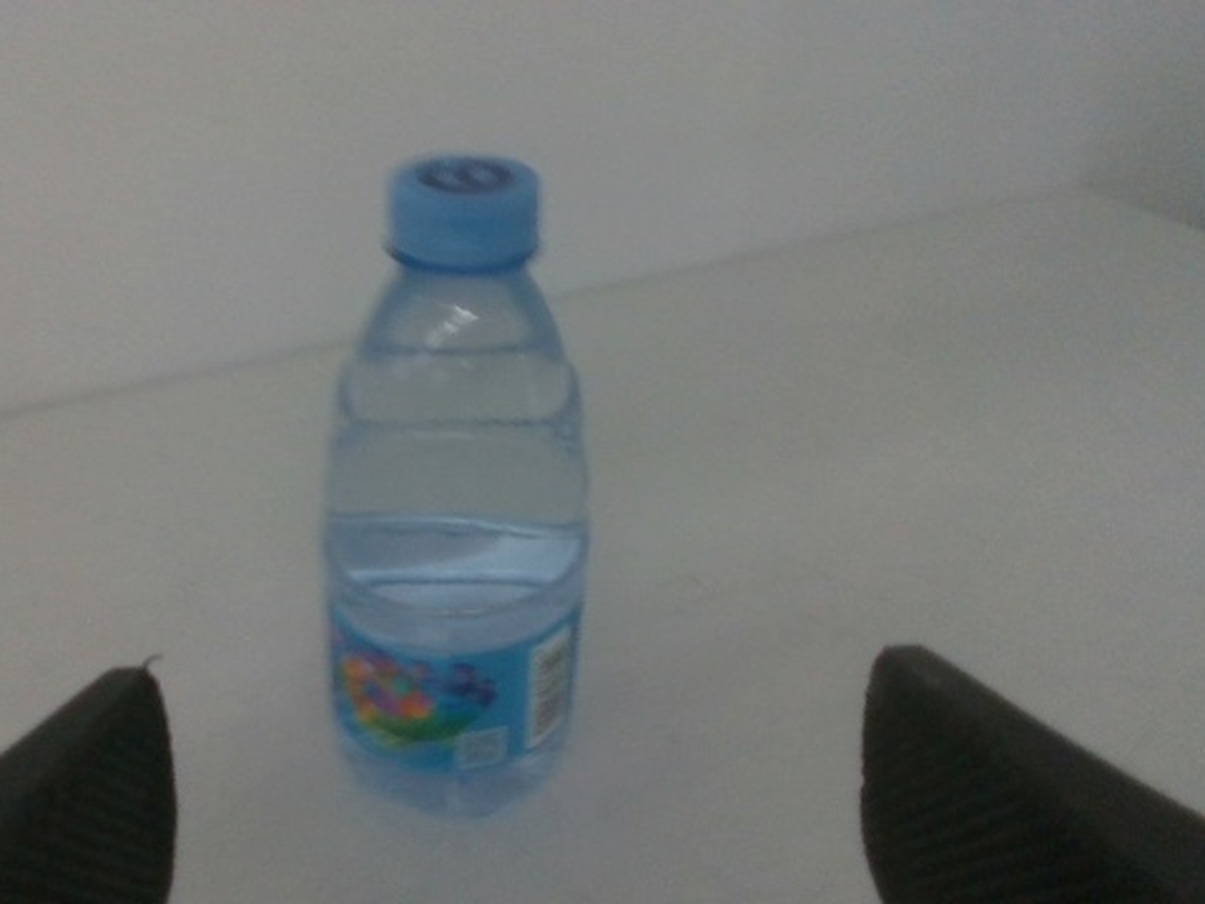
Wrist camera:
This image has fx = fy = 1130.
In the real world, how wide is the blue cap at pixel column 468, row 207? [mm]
The blue cap at pixel column 468, row 207: about 29 mm.
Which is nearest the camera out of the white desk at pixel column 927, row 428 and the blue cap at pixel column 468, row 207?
The blue cap is nearer the lens.
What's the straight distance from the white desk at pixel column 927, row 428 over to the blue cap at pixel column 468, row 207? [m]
roughly 0.307 m
